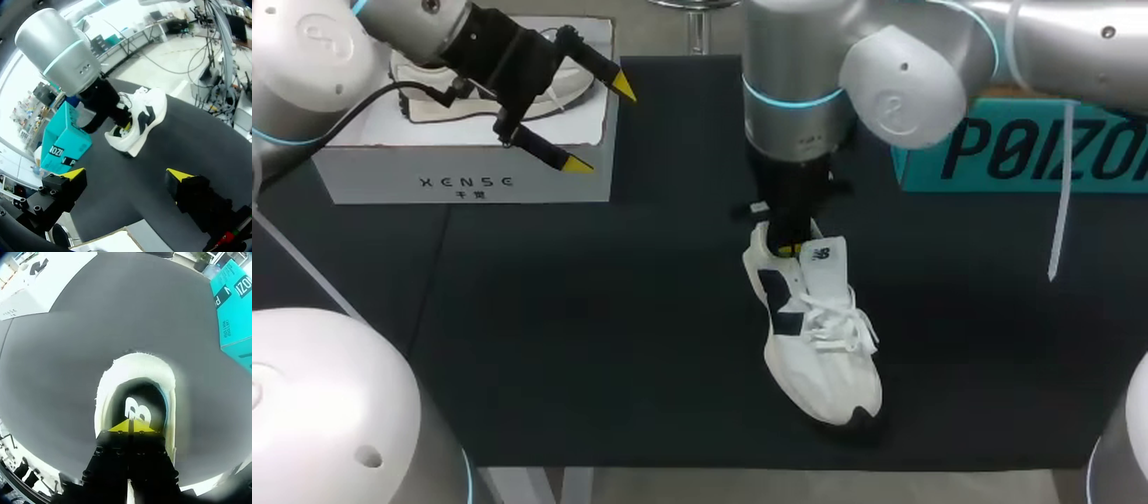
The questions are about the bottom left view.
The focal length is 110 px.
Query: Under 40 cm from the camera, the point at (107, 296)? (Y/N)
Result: Y
